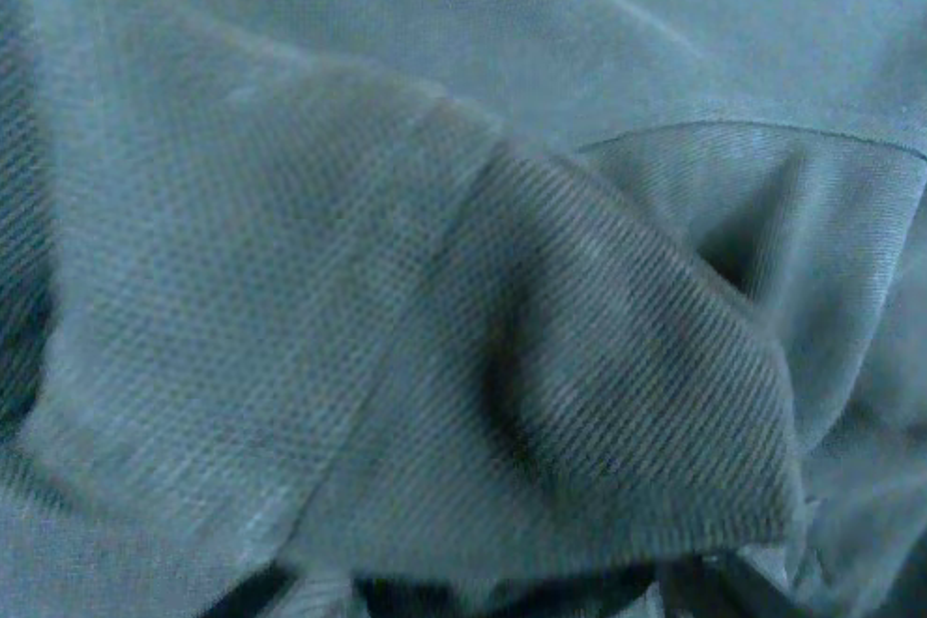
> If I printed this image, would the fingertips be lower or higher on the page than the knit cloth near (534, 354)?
Lower
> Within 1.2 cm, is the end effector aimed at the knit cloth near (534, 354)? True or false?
False
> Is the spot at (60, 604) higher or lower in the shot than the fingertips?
Lower
